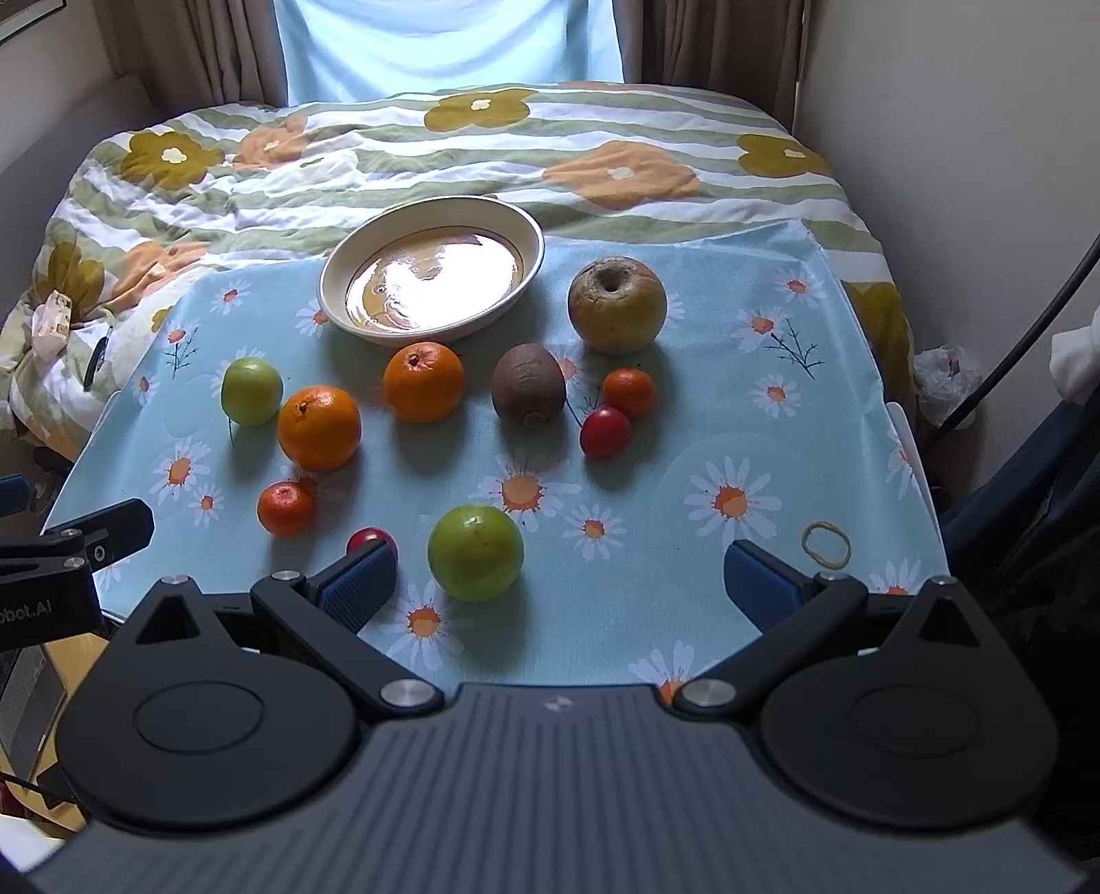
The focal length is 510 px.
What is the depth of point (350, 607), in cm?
10.0
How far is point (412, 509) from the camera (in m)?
0.318
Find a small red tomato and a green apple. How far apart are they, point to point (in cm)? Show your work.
Small red tomato: at (605, 432), depth: about 32.3 cm
Green apple: at (475, 547), depth: about 25.6 cm
Gap in the image plane: about 9.3 cm
Depth gap = 32.3 - 25.6 = 6.7 cm
Straight-line distance = sqrt(gap in the image plane^2 + depth gap^2) = sqrt(9.3^2 + 6.7^2) = 11.5 cm
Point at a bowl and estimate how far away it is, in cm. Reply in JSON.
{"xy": [430, 271], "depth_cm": 44.2}
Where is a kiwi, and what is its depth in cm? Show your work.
Location: (529, 383)
Edges: (491, 385), (564, 385)
Size in pixels = 564 - 491 = 73 px
True size: about 4.9 cm
Depth = focal length * true size / size in pixels = 510 * 4.9 / 73 = 34.2 cm
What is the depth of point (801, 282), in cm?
43.5
